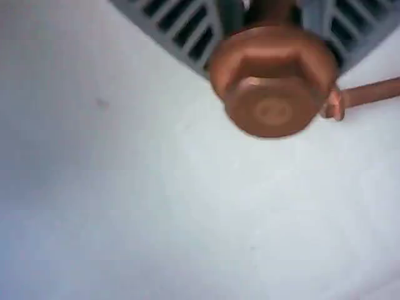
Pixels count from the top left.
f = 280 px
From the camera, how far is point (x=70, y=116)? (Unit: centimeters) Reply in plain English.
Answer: From the viewpoint of this photo, point (x=70, y=116) is 31.1 cm away.
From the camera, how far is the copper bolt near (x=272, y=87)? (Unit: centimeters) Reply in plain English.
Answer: From the viewpoint of this photo, the copper bolt near (x=272, y=87) is 6.6 cm away.
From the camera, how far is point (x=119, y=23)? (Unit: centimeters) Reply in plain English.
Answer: From the viewpoint of this photo, point (x=119, y=23) is 31.5 cm away.
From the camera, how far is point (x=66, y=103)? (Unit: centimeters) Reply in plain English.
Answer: From the viewpoint of this photo, point (x=66, y=103) is 31.2 cm away.
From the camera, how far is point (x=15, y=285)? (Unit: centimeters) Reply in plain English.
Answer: From the viewpoint of this photo, point (x=15, y=285) is 30.0 cm away.
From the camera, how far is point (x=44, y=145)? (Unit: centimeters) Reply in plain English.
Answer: From the viewpoint of this photo, point (x=44, y=145) is 31.0 cm away.
